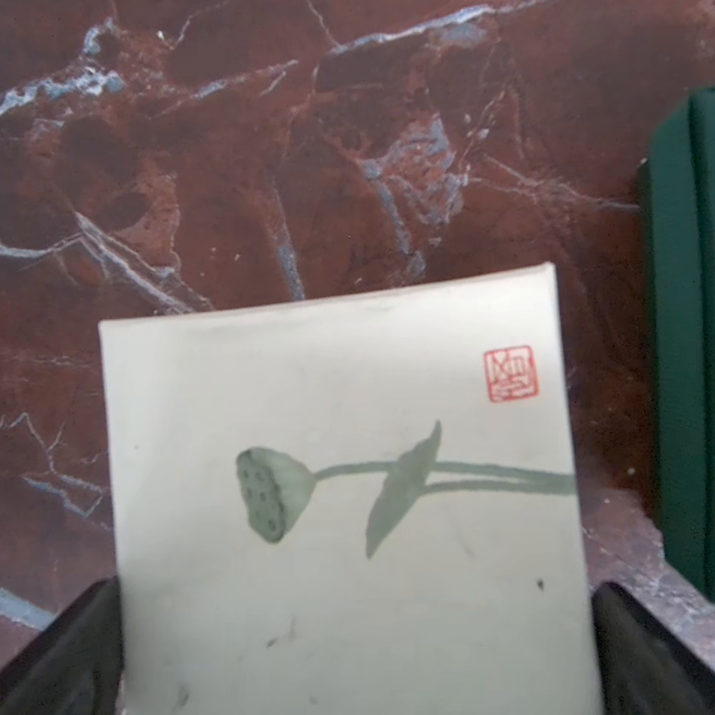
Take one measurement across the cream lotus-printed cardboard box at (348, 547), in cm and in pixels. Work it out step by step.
Actual size ≈ 8.2 cm
Edge pixels: (120, 575), (579, 520)
Size in pixels = sqrt((579 - 120)^2 + (575 - 520)^2) = 462 px
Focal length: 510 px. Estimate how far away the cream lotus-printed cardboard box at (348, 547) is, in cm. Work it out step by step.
Depth = focal length * actual size / size in pixels = 510 * 8.2 / 462 = 9.1 cm
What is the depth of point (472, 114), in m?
0.130
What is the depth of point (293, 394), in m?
0.090
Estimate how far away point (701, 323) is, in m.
0.089
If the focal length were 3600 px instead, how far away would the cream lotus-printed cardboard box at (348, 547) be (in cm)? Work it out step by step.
Depth = focal length * actual size / size in pixels = 3600 * 8.2 / 462 = 63.9 cm
